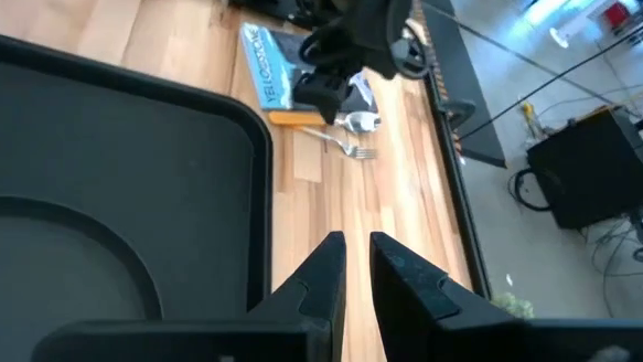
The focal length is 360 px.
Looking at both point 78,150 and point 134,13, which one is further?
point 134,13

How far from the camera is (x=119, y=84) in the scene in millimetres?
421

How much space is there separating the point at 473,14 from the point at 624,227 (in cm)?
218.3

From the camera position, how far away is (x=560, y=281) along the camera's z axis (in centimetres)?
203.9

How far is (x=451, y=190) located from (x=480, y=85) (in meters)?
2.421

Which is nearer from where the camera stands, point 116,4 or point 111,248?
point 111,248

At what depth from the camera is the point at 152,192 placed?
389mm

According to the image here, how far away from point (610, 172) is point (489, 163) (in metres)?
0.657

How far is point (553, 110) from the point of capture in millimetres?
3119

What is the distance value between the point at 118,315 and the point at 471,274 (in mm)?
476

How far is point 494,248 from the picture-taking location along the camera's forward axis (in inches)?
74.84

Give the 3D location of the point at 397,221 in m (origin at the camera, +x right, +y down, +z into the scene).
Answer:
(0.115, 0.061, 0.536)

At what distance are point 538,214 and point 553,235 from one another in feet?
0.499

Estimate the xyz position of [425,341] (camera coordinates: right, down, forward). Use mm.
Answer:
(19, 29, 64)

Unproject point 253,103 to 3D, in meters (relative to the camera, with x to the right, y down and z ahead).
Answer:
(-0.097, -0.111, 0.512)

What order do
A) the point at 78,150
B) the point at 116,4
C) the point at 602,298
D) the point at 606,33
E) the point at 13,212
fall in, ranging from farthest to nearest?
1. the point at 606,33
2. the point at 602,298
3. the point at 116,4
4. the point at 78,150
5. the point at 13,212

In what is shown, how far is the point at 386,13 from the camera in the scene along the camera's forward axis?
1.089 ft

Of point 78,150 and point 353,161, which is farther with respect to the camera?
point 353,161

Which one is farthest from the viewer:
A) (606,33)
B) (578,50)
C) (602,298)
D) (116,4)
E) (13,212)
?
(606,33)

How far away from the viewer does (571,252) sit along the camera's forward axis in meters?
2.225

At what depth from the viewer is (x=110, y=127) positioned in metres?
0.400

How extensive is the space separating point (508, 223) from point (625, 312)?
101.4 cm

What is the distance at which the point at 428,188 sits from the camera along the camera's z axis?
603 mm
